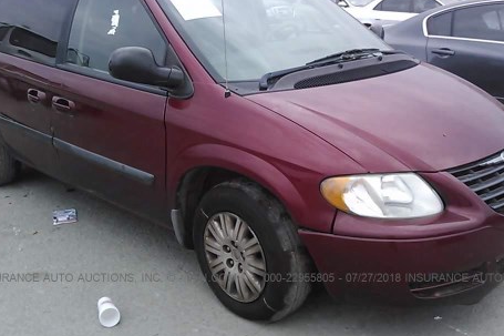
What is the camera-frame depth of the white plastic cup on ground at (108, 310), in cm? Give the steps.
Edges: (107, 296), (107, 328)
Actual span across the line of sight ≈ 16.1 cm
Span in the image = 328 - 296 = 32 px
Focal length ≈ 600 px
Distance = focal length × actual span / span in the image = 600 × 16.1 / 32 = 301.9 cm
